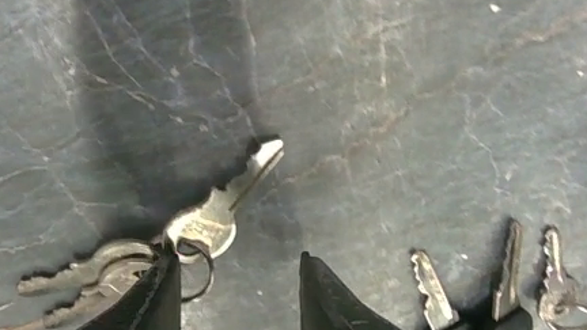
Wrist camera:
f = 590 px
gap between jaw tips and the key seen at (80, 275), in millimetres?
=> Close to 42 mm.
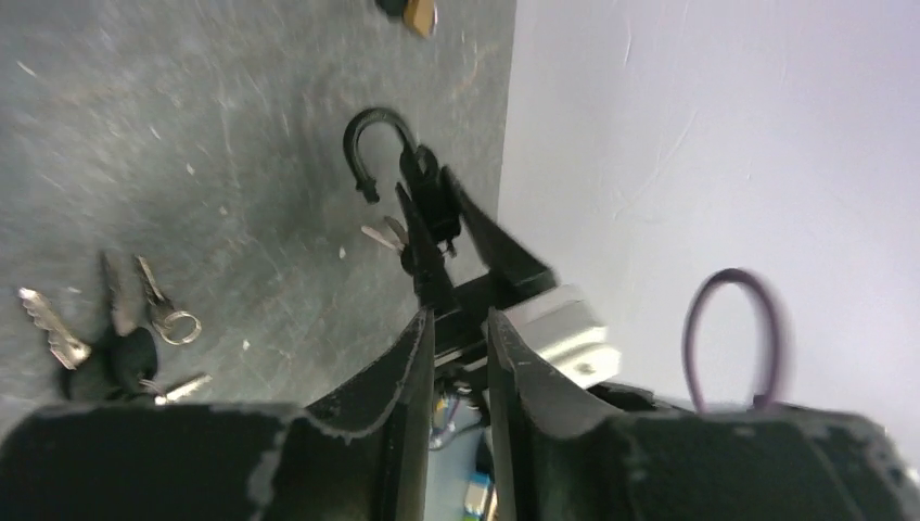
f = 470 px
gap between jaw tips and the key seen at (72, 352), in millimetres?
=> Close to 135 mm.
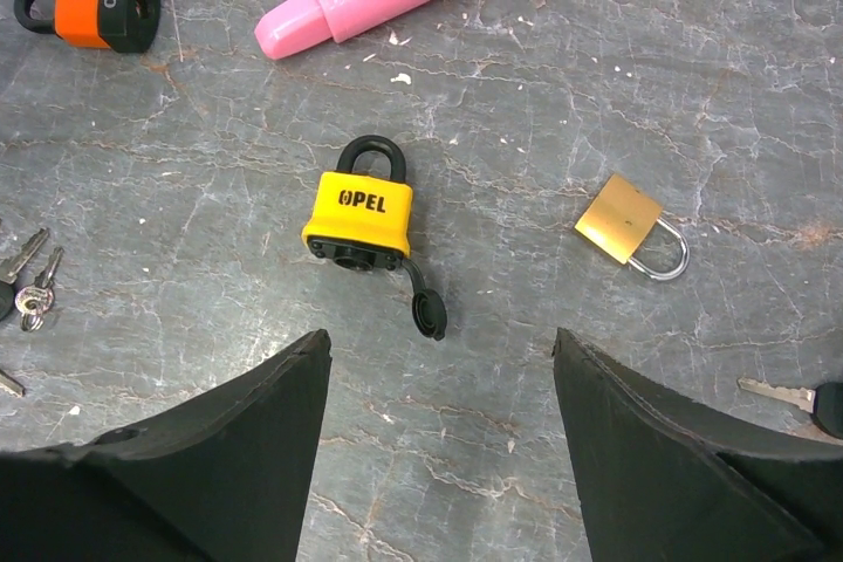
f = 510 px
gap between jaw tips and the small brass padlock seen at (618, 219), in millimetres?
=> Close to 138 mm.
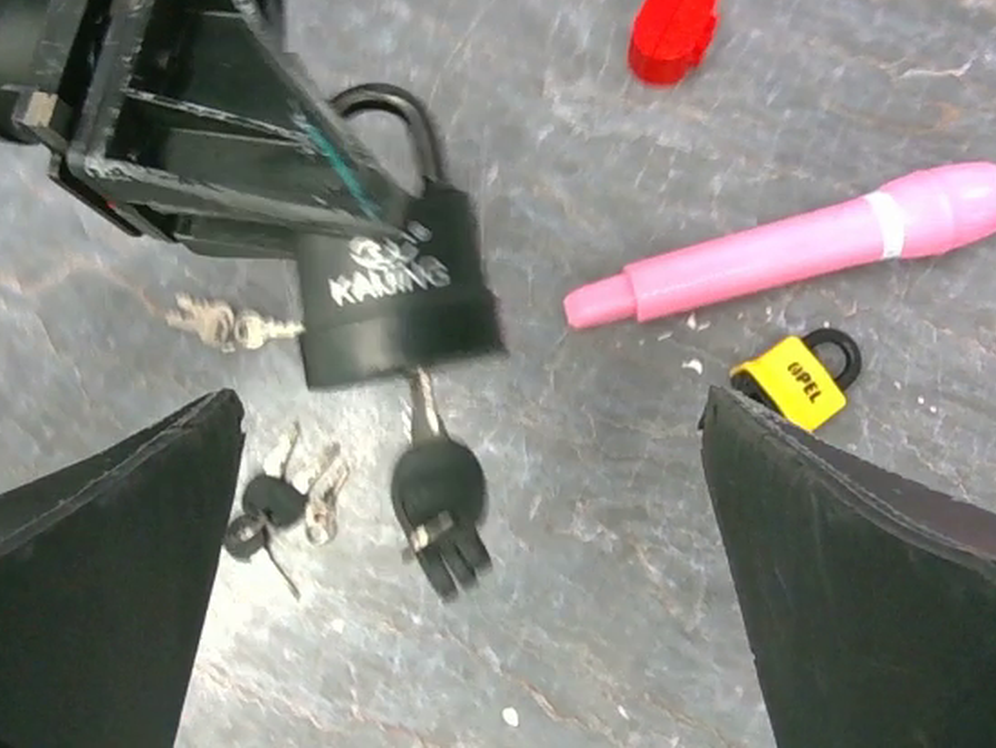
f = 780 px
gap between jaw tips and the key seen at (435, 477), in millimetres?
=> Close to 73 mm.
